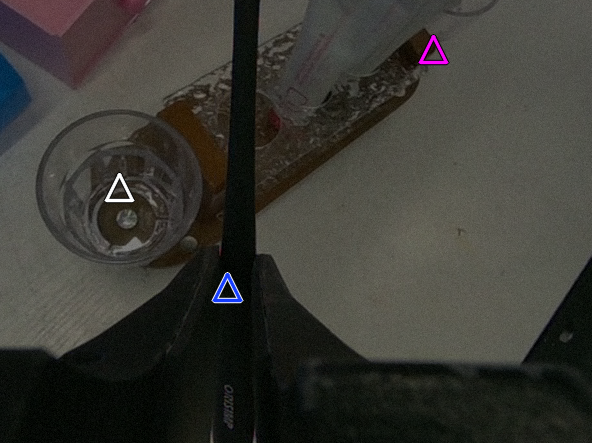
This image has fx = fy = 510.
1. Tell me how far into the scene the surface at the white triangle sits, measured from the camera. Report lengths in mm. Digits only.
331
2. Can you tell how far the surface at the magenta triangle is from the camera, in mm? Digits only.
348
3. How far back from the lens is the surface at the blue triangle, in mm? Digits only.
138
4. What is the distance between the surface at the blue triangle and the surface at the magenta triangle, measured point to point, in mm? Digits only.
273
